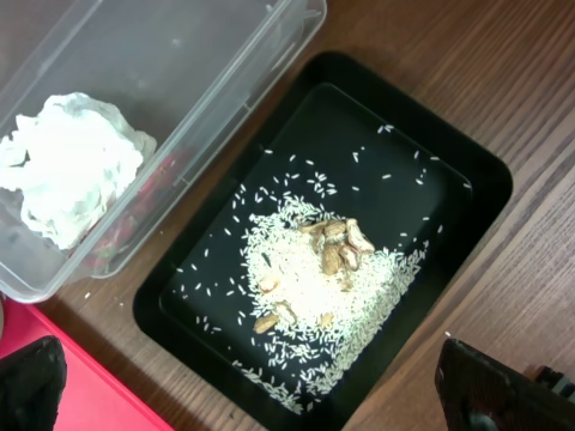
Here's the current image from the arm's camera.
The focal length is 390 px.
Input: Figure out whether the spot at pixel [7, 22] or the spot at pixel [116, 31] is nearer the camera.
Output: The spot at pixel [7, 22]
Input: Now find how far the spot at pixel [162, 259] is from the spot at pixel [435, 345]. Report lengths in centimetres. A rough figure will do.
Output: About 24 cm
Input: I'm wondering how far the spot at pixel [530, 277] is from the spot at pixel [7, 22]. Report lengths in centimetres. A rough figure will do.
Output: About 48 cm
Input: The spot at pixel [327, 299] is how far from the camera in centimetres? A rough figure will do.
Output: About 33 cm
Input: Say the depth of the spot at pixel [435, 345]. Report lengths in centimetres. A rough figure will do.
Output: About 34 cm
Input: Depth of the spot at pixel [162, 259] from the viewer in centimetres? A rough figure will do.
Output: About 31 cm
